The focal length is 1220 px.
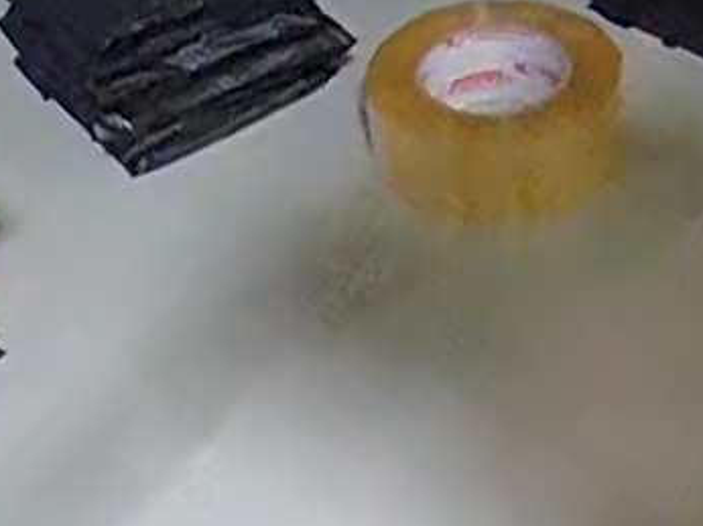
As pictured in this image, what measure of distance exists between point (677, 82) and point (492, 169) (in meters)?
0.150

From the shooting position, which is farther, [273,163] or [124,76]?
[273,163]

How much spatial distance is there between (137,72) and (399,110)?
0.436 feet

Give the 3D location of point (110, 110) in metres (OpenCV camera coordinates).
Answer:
(-0.122, -0.078, 0.637)

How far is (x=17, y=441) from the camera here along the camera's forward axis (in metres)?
0.713

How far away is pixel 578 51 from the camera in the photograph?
0.650 metres

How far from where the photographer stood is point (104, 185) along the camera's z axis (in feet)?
2.360

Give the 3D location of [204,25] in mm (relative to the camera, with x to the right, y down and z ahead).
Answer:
(-74, -121, 629)

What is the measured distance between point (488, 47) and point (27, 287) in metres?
0.294

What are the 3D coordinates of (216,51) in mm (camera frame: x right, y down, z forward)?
(-69, -109, 637)

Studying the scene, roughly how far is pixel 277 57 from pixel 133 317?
6.94 inches

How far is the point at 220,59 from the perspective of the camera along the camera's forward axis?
64.0 cm

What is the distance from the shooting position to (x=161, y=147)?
65.6cm

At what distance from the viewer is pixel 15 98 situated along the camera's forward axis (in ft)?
2.345

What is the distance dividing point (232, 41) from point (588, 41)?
0.187 metres

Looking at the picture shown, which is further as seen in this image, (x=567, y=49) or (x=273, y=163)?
(x=273, y=163)

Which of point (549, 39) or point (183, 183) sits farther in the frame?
point (183, 183)

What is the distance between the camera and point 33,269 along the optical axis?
715mm

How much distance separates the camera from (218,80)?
0.647 meters

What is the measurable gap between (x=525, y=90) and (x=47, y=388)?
319mm

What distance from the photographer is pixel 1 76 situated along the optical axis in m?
0.712
